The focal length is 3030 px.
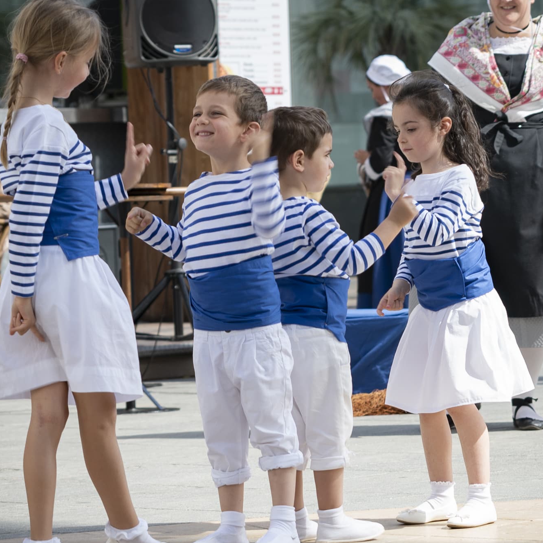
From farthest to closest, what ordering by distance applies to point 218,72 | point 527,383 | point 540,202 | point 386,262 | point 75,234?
point 218,72, point 386,262, point 540,202, point 527,383, point 75,234

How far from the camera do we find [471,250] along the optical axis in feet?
27.8

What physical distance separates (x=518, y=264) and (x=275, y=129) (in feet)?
13.4

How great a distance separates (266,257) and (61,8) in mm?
793

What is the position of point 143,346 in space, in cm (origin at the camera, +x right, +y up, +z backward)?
(-76, -44, -1799)

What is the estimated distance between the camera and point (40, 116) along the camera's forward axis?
7.05 m

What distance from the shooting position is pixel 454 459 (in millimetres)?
10561

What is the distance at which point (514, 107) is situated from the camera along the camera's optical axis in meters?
11.6

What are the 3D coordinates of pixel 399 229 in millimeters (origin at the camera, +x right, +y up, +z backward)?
(305, 99, -7221)

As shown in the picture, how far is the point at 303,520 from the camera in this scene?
781 cm

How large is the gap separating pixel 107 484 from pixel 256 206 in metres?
0.75

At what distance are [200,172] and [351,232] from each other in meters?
23.9

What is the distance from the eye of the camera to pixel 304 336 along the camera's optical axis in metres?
7.58

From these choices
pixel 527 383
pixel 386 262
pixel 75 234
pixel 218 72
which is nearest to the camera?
pixel 75 234

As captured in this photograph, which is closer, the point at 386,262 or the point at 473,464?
the point at 473,464

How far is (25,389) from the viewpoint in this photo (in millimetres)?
7009

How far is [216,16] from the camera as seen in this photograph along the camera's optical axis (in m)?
17.7

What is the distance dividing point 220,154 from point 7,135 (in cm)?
62

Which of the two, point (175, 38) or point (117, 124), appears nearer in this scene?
point (175, 38)

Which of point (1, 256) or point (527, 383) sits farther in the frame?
point (1, 256)

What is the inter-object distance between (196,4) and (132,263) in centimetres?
582

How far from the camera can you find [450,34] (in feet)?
39.2

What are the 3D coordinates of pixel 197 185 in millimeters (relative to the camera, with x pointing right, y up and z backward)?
(-184, 216, -7578)
